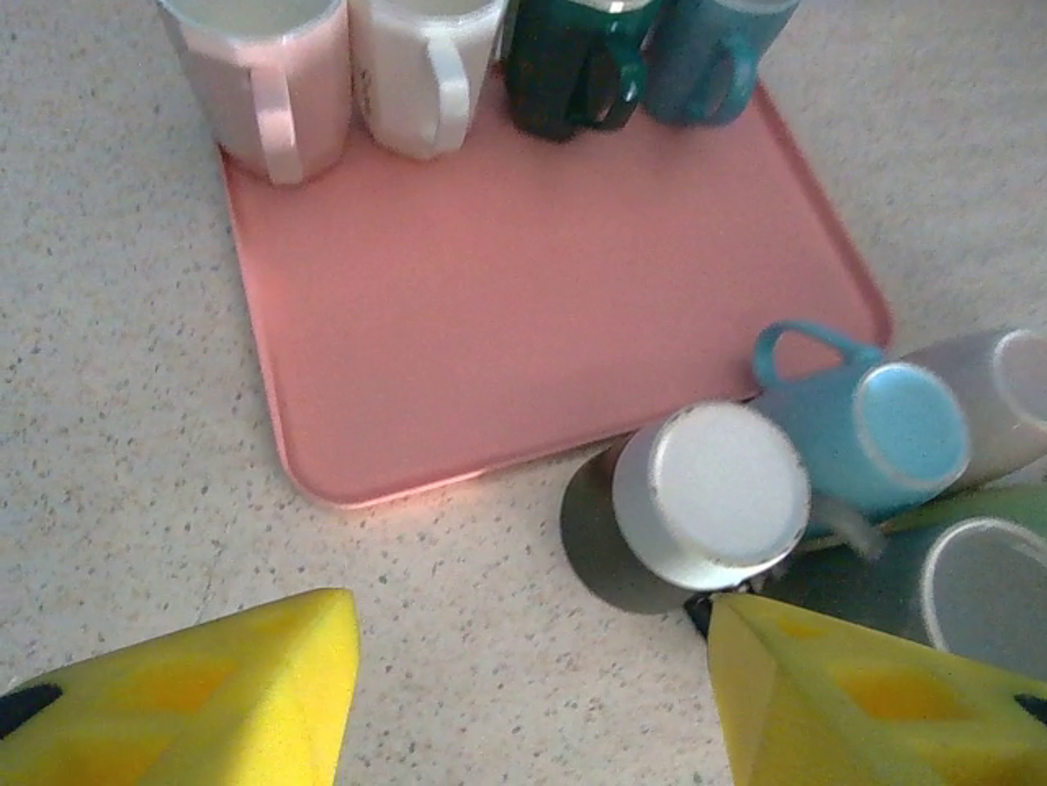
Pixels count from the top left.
### Moving the center of a region of interest from the handle at column 270, row 90 over to the light blue mug at column 874, row 424, is the horizontal move to the right or left?
right

### Which is nearer the left edge of the frame, the handle at column 270, row 90 or the light blue mug at column 874, row 424?
the handle

